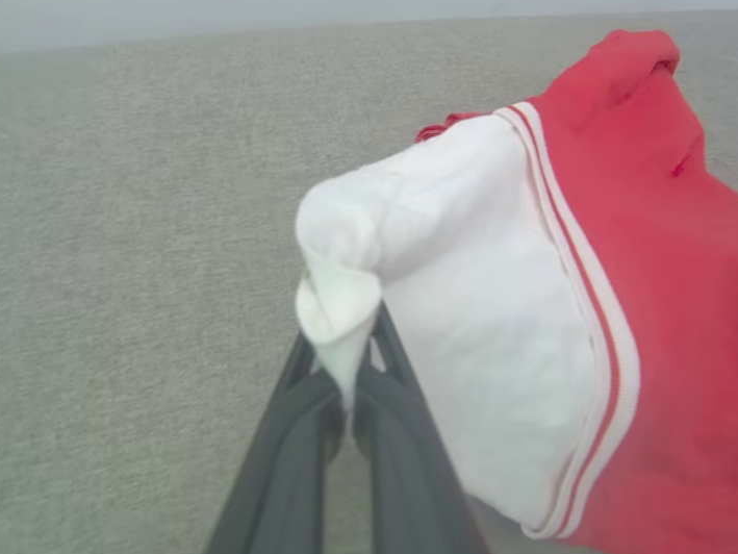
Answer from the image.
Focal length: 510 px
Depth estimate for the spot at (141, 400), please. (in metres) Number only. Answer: 0.186
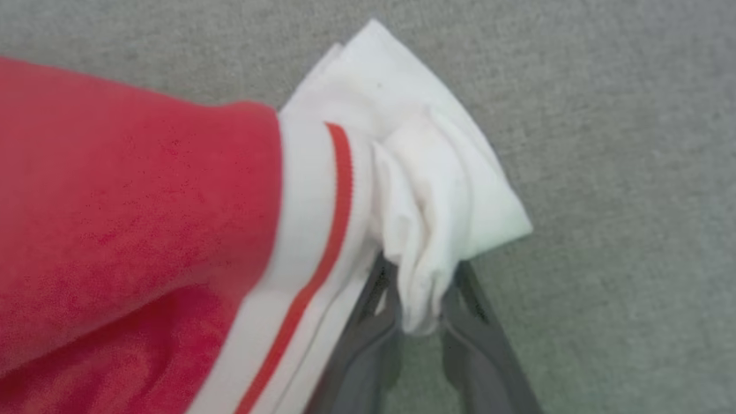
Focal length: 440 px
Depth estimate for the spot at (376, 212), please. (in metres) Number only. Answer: 0.096
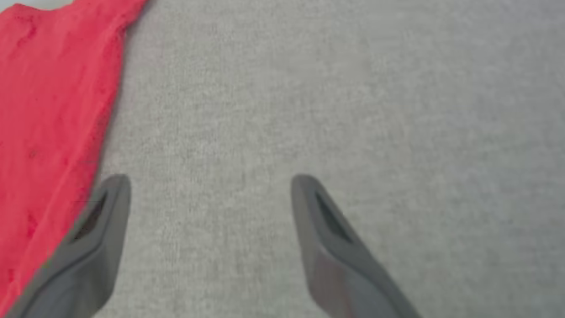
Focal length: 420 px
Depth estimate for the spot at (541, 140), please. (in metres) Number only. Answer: 0.190
